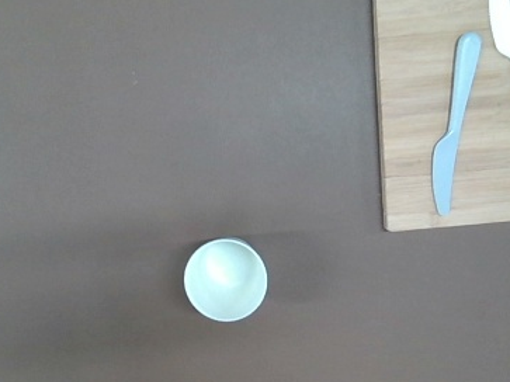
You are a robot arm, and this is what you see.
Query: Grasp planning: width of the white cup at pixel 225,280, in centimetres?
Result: 7.8 centimetres
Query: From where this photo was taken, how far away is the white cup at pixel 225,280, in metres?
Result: 0.566 metres
